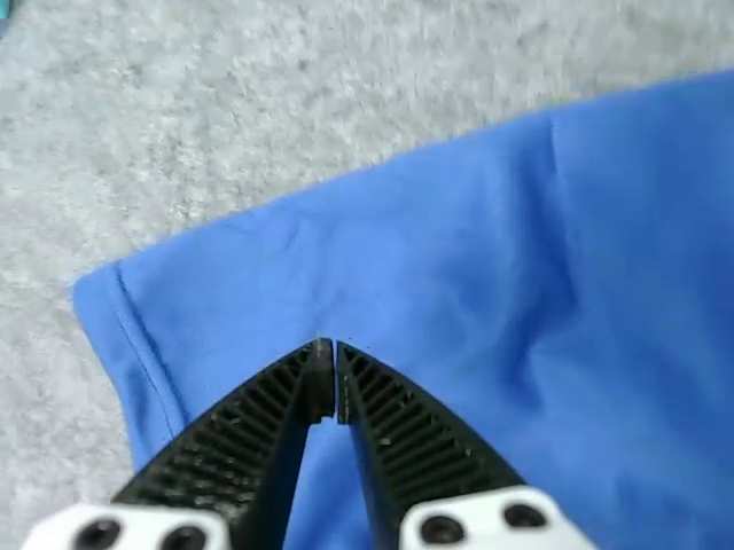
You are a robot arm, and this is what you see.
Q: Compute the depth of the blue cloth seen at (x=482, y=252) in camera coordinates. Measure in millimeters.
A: 182 mm.
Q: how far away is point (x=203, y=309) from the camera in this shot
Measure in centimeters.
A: 19.4 cm.
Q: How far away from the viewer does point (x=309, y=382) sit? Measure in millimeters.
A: 120 mm.
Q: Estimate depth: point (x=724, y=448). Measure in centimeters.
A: 16.7 cm.
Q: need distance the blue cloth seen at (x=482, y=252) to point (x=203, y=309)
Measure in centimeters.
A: 10.4 cm.
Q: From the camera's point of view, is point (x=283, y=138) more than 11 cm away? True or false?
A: True.
